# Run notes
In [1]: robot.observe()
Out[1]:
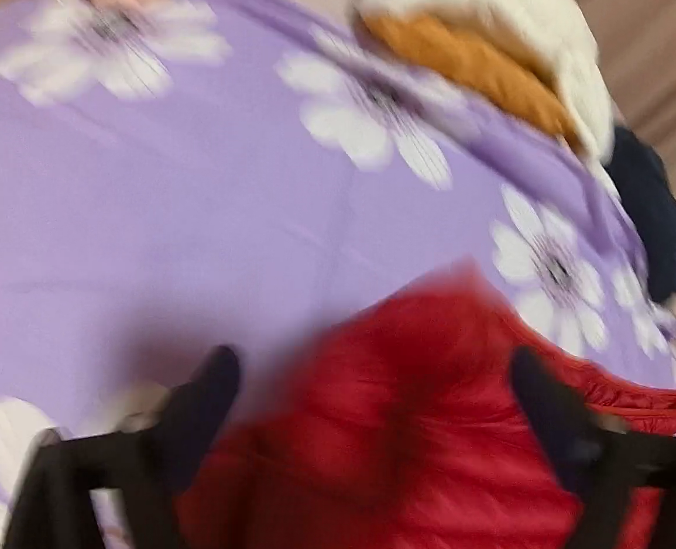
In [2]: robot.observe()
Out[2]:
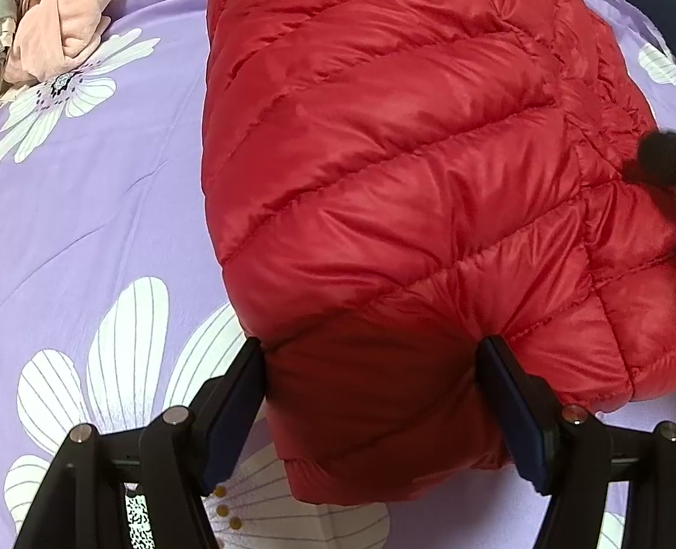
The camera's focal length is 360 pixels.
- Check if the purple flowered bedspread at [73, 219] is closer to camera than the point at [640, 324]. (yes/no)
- no
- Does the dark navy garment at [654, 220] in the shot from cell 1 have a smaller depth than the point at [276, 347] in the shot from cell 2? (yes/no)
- no
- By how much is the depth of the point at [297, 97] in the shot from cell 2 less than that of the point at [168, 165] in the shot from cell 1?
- 153 mm
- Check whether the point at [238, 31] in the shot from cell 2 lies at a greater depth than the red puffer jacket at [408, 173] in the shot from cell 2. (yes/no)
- yes
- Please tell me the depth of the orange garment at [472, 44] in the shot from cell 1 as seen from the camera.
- 362 mm
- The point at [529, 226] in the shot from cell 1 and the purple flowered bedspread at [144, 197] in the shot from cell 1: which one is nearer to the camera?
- the purple flowered bedspread at [144, 197] in the shot from cell 1
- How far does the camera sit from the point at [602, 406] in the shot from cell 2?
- 97 mm
